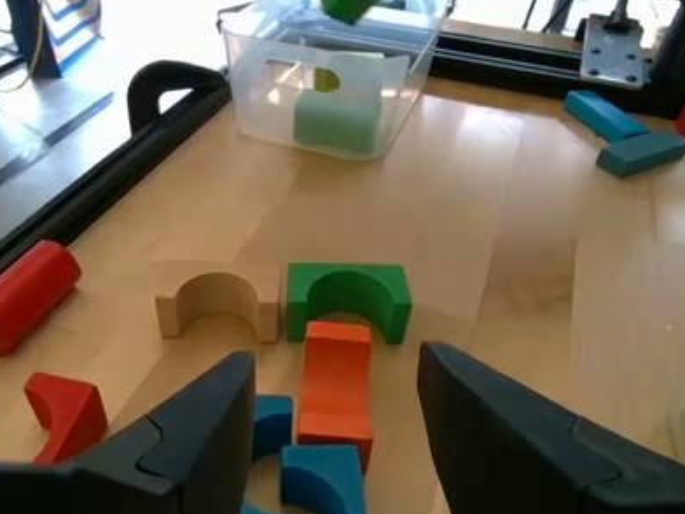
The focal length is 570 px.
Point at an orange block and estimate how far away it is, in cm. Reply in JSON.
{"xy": [336, 423], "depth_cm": 23.0}
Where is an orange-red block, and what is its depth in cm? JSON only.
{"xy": [63, 399], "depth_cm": 23.3}
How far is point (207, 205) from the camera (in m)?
0.384
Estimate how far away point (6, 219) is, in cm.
183.3
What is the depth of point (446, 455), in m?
0.089
